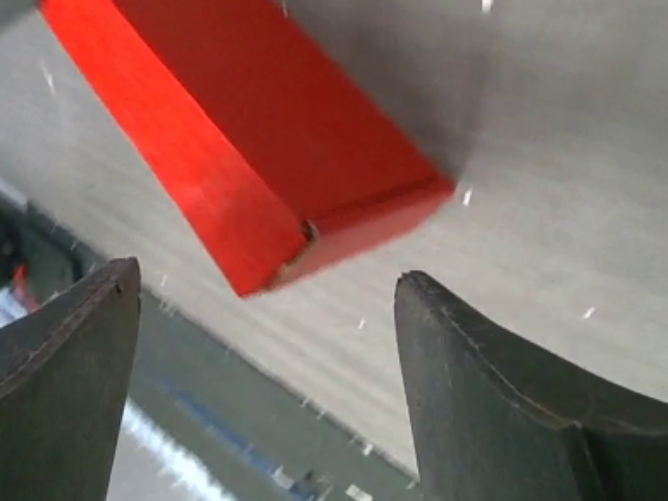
the red box at x=288, y=173 z-depth: 170 millimetres
the red box at x=288, y=173 lateral offset: 5 millimetres to the right
